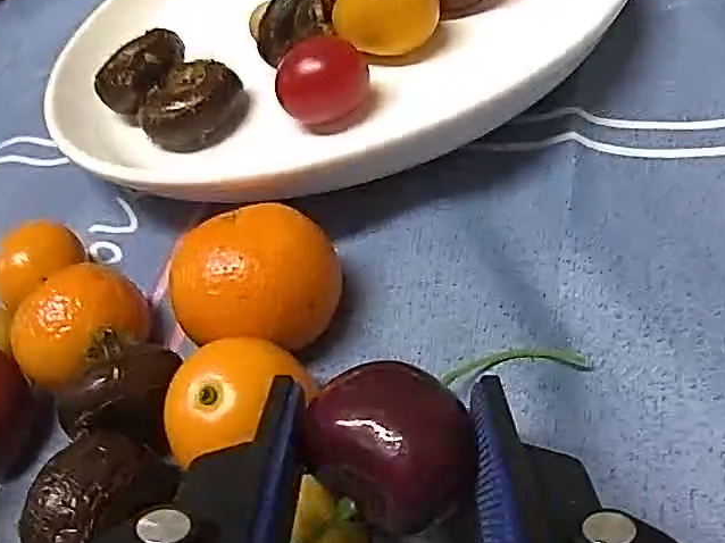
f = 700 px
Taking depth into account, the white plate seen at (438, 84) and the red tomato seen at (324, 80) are 4 cm apart.
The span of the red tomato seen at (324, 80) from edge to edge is 3 cm.
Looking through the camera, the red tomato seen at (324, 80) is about 23 cm away.
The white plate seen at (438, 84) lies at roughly 25 cm from the camera.
